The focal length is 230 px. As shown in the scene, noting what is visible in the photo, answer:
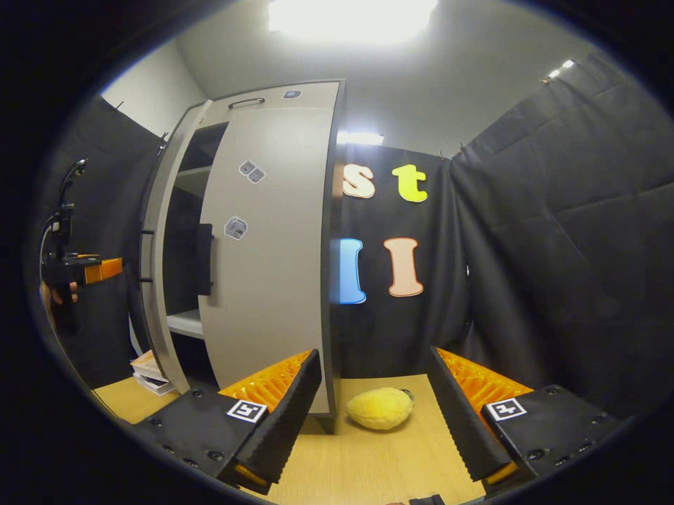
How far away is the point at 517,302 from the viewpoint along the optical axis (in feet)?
2.199

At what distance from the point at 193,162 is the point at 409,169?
106.7 cm

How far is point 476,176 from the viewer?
92.1 centimetres

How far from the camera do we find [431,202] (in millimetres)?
1116

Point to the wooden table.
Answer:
[372,471]

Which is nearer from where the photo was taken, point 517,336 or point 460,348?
point 517,336

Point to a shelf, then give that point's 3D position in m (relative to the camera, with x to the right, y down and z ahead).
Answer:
(188, 322), at (-0.466, 0.233, 0.559)

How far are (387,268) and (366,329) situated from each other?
329 mm

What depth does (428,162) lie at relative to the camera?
1185 millimetres

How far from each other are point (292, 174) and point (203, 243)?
8.59 inches

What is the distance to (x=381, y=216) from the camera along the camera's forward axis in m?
1.058

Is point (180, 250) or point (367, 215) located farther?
point (367, 215)

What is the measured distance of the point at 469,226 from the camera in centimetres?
97.8

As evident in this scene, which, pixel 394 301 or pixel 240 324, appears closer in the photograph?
pixel 240 324

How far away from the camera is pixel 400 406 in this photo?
469mm

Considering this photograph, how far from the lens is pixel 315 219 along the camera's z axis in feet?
1.336

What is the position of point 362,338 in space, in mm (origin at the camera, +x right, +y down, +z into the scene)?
(104, 440, 955)

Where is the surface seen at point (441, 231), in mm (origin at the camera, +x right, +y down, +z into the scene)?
(522, -126, 1056)

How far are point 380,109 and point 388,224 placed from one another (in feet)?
6.164
